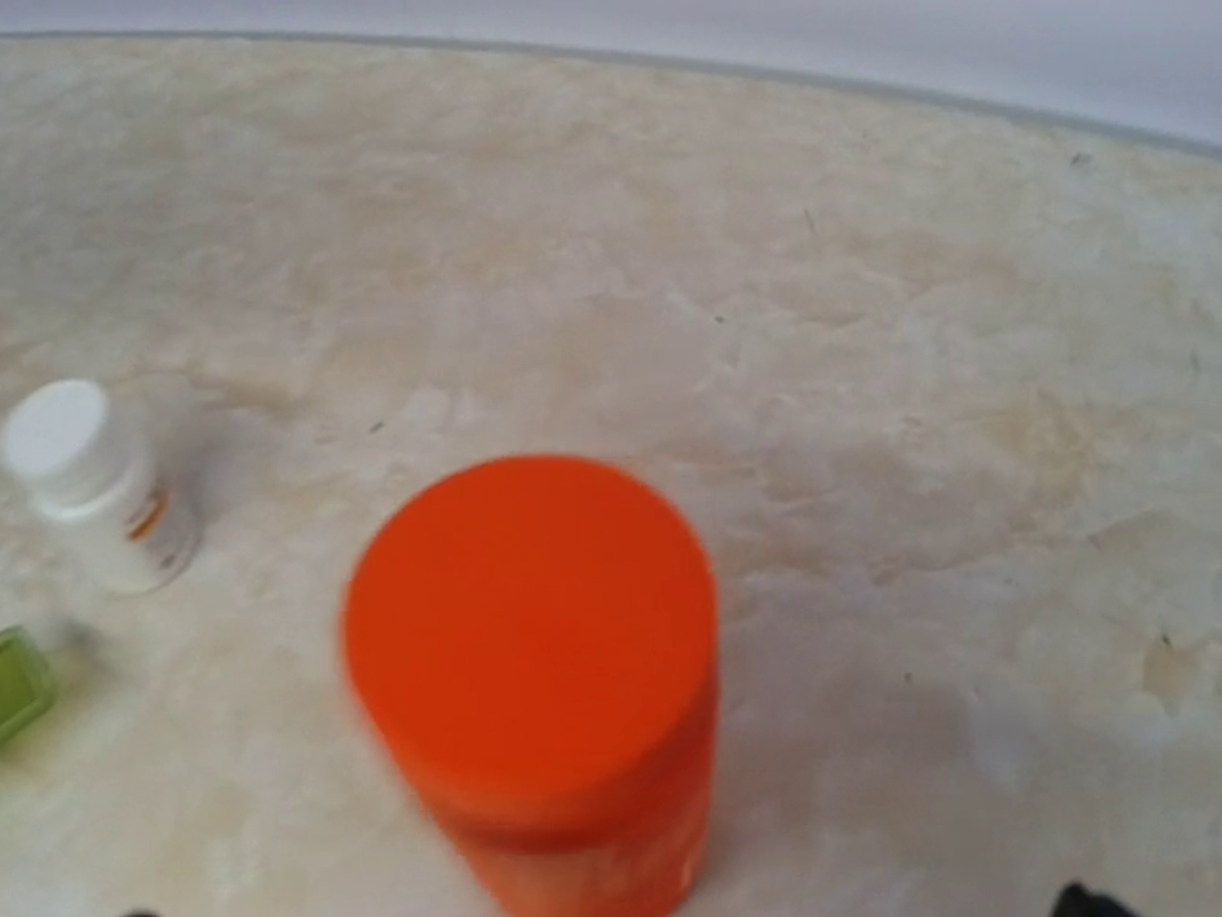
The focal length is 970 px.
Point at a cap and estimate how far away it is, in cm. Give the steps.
Position in the image: (531, 612)
Opposite edges: (346, 642), (715, 642)
Size in pixels = 715 - 346 = 369 px
Physical size ~ 4.9 cm
Distance = focal length * physical size / size in pixels = 970 * 4.9 / 369 = 12.9 cm
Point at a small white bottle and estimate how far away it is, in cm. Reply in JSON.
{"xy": [86, 469], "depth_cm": 21.9}
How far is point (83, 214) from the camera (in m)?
0.371
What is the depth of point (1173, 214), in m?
0.329
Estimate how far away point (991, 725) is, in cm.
22.0
